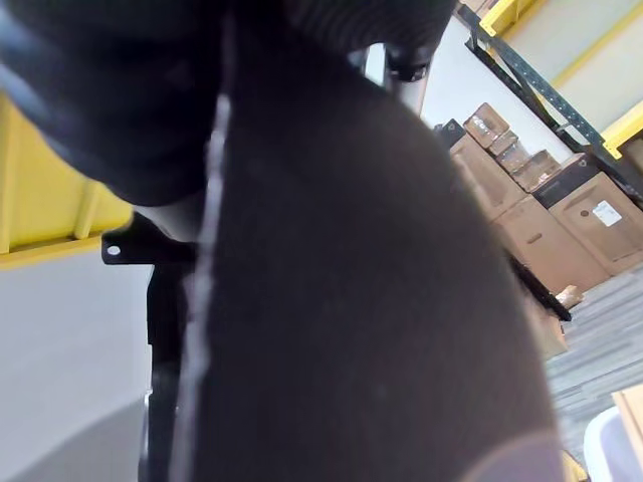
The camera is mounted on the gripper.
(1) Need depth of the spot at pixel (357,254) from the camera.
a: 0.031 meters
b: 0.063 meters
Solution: b: 0.063 meters
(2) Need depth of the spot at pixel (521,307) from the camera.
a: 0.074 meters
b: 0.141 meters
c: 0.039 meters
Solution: a: 0.074 meters
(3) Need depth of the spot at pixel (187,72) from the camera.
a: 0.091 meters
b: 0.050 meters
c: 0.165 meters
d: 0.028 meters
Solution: b: 0.050 meters
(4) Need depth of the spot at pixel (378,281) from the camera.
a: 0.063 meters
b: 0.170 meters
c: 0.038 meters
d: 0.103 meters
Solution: a: 0.063 meters
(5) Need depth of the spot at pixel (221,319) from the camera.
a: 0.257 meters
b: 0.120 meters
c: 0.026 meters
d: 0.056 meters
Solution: d: 0.056 meters
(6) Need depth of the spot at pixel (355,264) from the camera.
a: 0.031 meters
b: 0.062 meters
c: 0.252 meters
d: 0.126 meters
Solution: b: 0.062 meters
